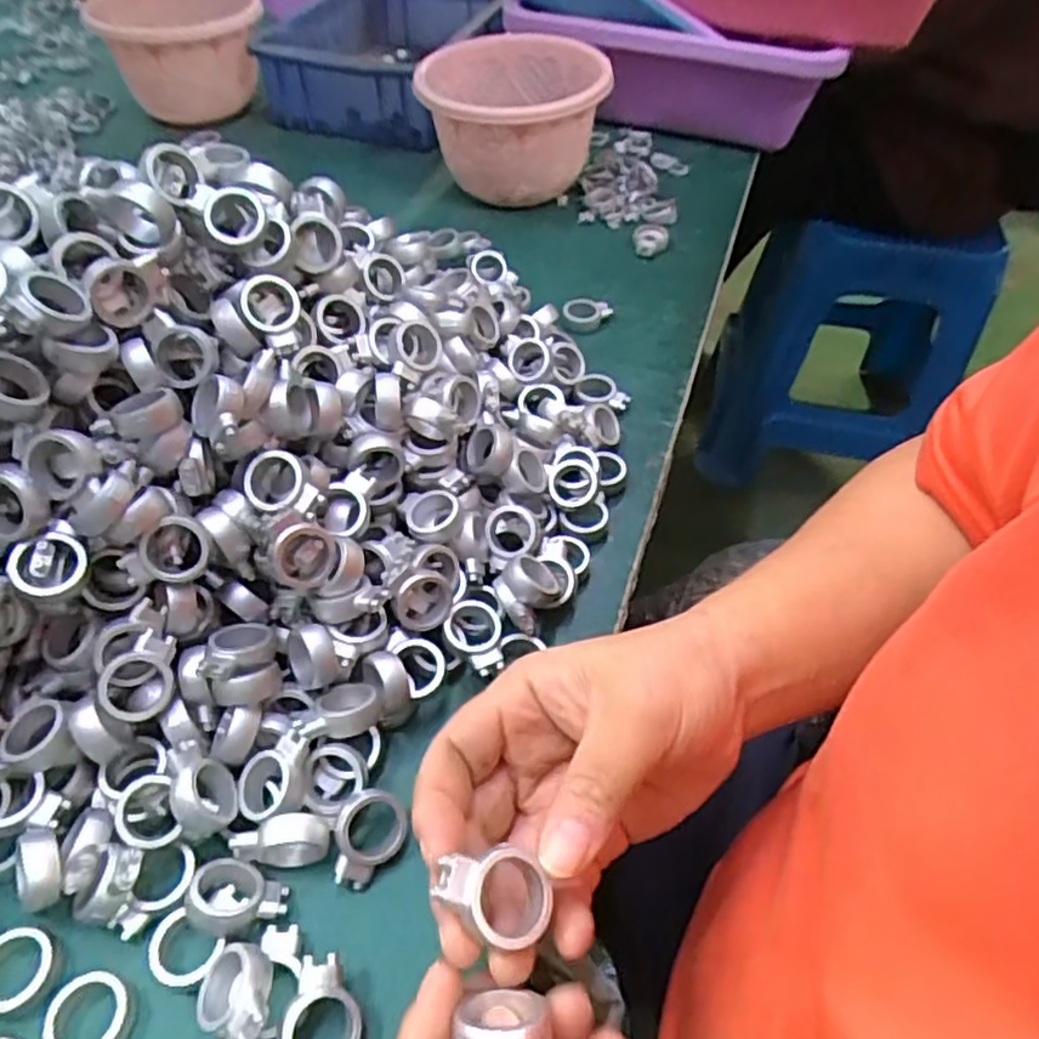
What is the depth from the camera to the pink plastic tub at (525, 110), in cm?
56.1
